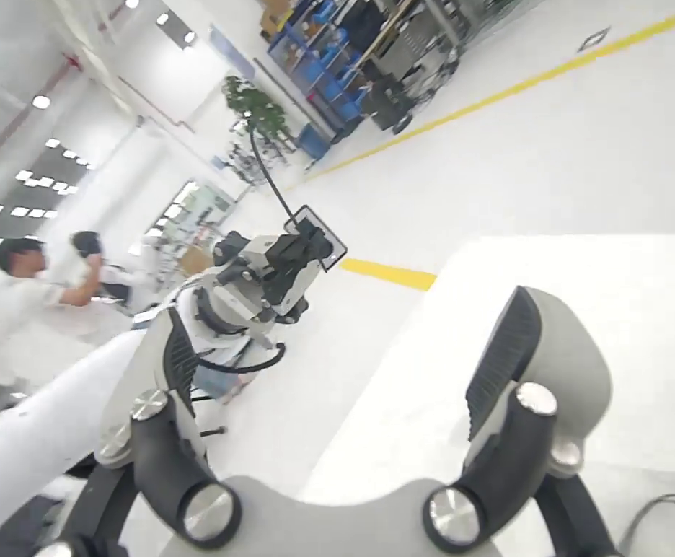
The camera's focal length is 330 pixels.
Determine the distance from the white counter at (640, 305) to pixel (438, 130). [metres] Answer in JSON.
Answer:
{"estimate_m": 2.81}
How far away from the viewer does the white counter at (640, 305) sit? [metres] Answer in JSON.
Answer:
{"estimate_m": 0.29}
How far away does pixel (542, 369) sit from the point where this was shot? [metres] Answer in JSON.
Answer:
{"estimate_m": 0.08}
Judging from the image, how far is pixel (215, 460) from pixel (331, 42)? [metres] Answer in JSON.
Answer:
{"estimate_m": 5.03}
Work out whether pixel (331, 42) or pixel (215, 460) is the more distant one. Answer in JSON.
Answer:
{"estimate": "pixel (331, 42)"}
Could you tell me how far apart pixel (277, 376) and pixel (624, 449) really are? [metres] Answer in JSON.
Answer:
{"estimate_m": 2.12}
Of pixel (624, 449) and pixel (438, 130), which lies nearer to the camera? Answer in JSON.
Answer:
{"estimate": "pixel (624, 449)"}
Estimate the distance between the camera and pixel (277, 376). [metres] Answer in JSON.
Answer:
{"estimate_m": 2.19}
